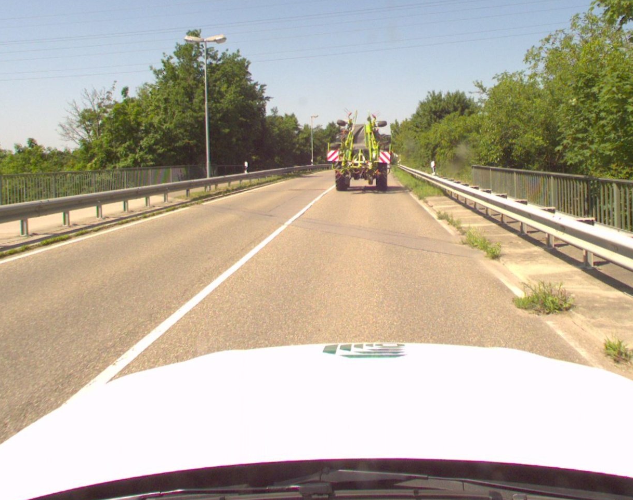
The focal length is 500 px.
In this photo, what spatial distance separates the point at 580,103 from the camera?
7716mm

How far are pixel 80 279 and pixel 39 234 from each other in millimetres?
4365

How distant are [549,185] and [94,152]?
84.2ft

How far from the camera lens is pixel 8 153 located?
43703 mm

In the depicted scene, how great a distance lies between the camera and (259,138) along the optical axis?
4951cm

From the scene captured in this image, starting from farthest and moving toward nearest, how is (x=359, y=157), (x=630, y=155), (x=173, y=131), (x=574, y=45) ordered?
1. (x=173, y=131)
2. (x=359, y=157)
3. (x=574, y=45)
4. (x=630, y=155)

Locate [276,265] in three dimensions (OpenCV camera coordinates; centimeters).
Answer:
(-54, 19, 728)

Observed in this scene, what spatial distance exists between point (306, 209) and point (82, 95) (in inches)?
786

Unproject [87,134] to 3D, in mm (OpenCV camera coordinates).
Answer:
(-12797, -6476, 28675)

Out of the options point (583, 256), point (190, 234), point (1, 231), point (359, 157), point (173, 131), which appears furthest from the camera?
point (173, 131)

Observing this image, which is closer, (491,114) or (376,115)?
(491,114)

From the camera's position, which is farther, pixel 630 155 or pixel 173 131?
pixel 173 131

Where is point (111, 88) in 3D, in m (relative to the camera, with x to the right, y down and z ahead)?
(-12.13, -9.48, 29.73)

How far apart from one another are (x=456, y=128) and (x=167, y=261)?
26.8m

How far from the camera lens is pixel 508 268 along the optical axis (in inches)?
260

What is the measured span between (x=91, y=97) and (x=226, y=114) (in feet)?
29.4

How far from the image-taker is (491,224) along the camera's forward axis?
1005 centimetres

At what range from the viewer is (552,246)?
7.55 m

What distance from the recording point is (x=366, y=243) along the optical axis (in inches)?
349

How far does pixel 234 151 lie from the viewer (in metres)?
42.3

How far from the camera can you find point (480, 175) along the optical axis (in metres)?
16.1

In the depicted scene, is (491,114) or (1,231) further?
(491,114)

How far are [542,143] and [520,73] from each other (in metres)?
3.94
